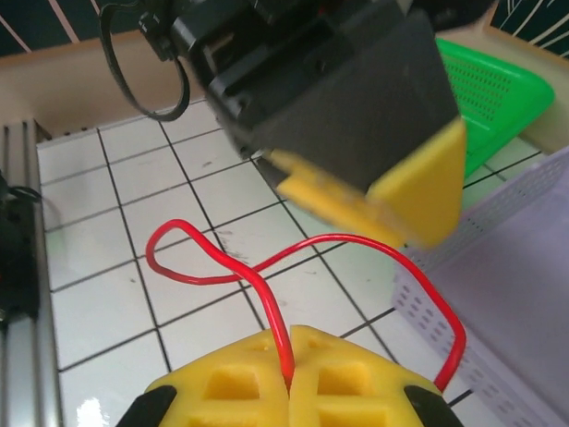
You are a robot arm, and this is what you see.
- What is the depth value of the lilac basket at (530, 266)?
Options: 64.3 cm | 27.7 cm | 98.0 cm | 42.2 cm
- 42.2 cm
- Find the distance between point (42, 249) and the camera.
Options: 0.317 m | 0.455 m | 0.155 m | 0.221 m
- 0.455 m
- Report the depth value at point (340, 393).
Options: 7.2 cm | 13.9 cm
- 7.2 cm
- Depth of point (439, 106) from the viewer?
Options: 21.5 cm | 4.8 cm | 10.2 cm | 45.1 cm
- 10.2 cm
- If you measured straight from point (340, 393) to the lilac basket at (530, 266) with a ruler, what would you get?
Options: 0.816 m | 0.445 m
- 0.445 m
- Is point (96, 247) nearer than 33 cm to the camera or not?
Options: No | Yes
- No
